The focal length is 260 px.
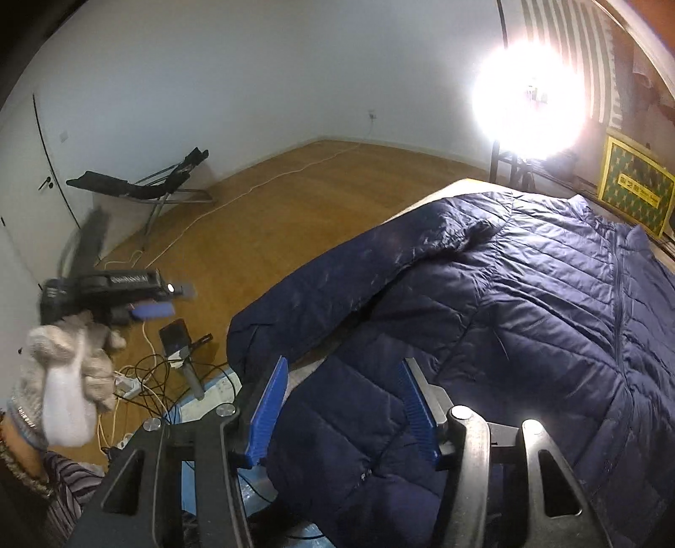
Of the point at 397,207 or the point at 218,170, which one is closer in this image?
the point at 397,207

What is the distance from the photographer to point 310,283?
0.360 m

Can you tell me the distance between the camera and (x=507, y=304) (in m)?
0.232

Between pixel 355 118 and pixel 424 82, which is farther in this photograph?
pixel 355 118

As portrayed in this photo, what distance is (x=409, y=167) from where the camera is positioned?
4.827ft

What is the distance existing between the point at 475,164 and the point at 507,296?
1.569 meters

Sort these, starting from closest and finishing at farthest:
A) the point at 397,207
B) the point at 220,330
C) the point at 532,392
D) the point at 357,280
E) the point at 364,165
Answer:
the point at 532,392
the point at 357,280
the point at 220,330
the point at 397,207
the point at 364,165

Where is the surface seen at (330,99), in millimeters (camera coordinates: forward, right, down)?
(1974, -62, -1812)

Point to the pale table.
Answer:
(460, 184)

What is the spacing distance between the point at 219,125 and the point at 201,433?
2.403 meters

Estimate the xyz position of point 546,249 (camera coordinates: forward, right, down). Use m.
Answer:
(0.303, 0.321, -0.066)

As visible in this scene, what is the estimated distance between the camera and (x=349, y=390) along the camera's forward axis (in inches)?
8.99

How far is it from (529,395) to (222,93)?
2.480 m

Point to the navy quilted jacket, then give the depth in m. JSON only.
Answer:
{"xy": [527, 304], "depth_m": 0.227}

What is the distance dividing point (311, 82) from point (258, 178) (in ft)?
3.813

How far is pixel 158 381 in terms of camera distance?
2.272 feet

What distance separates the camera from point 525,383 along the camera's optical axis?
0.570ft

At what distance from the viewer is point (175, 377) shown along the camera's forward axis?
2.289ft

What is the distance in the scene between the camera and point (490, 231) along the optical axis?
0.357 m
